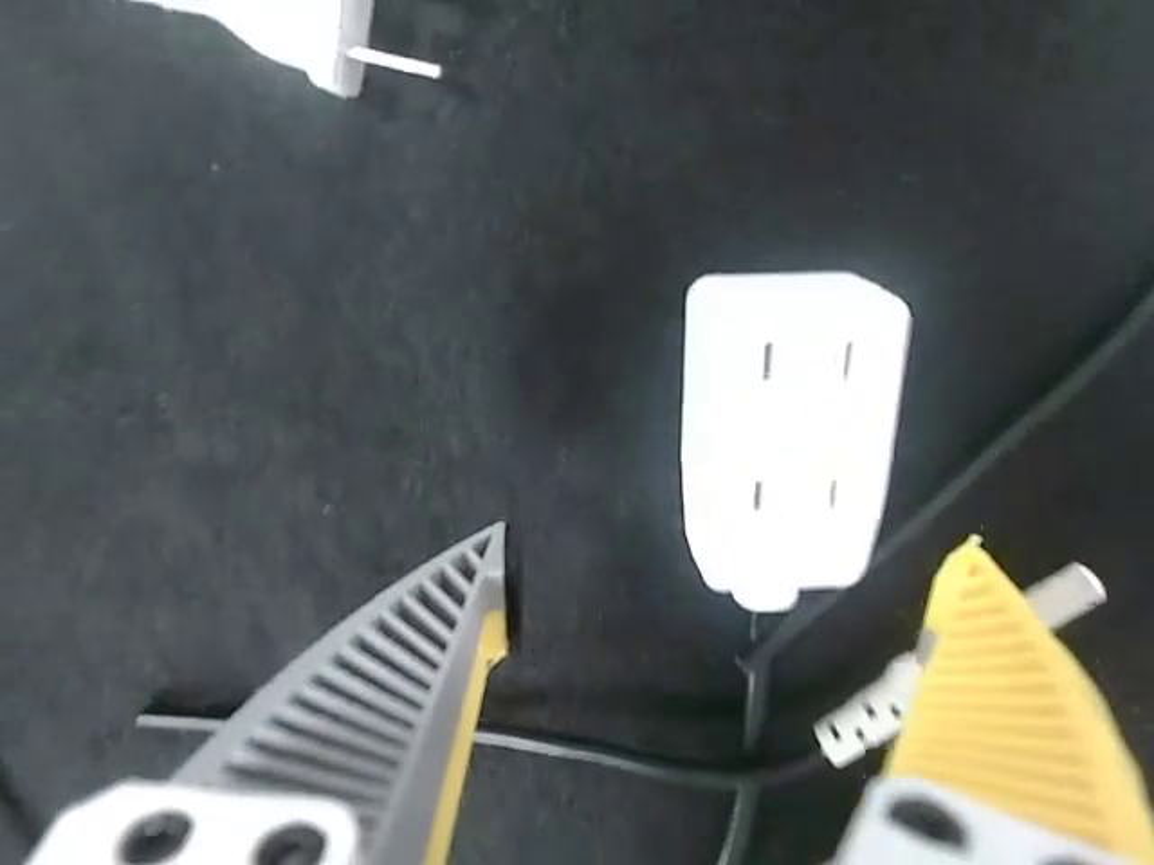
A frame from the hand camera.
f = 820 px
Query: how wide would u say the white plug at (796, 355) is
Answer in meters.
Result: 0.031 m
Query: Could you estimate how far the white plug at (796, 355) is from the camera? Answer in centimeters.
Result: 11.7 cm
